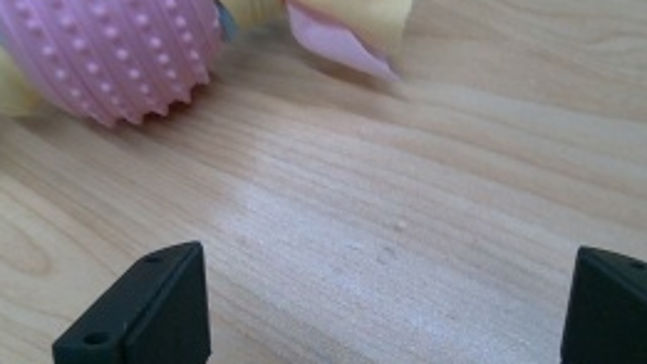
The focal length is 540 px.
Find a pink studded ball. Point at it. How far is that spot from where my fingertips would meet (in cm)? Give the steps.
Where the fingertips would meet: at (383, 291), depth ≈ 11.2 cm
Pink studded ball: at (107, 28), depth ≈ 12.3 cm
Ahead = object depth − fingertip depth = 12.3 − 11.2 = 1.1 cm
Right of the fingertips ≈ -6.3 cm
Down from the fingertips ≈ -6.0 cm
Distance = √(ahead² + right² + down²) = √(1.1² + (-6.3)² + (-6.0)²) = 8.8 cm
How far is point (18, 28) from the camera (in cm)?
12.3
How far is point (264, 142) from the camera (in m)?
0.157
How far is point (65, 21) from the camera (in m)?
0.121
